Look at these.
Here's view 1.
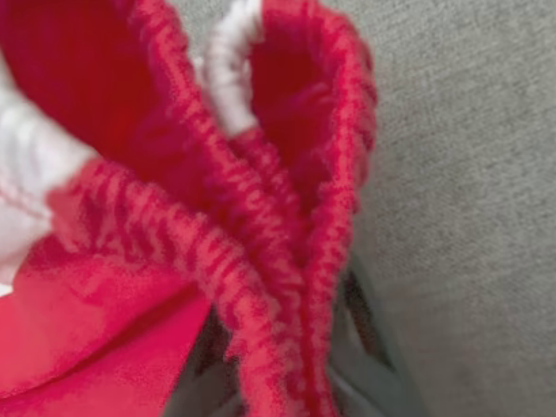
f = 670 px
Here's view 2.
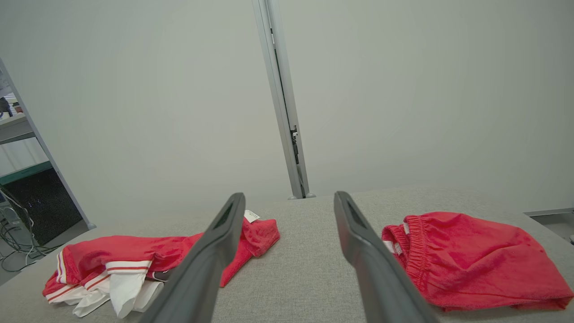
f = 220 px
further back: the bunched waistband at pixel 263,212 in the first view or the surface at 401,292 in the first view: the surface at 401,292 in the first view
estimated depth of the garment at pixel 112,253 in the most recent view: 31.2 centimeters
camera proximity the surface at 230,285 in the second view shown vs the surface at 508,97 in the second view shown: the surface at 230,285 in the second view shown
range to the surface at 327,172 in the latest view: 77.7 centimeters
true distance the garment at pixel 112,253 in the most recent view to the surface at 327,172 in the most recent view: 61.9 centimeters
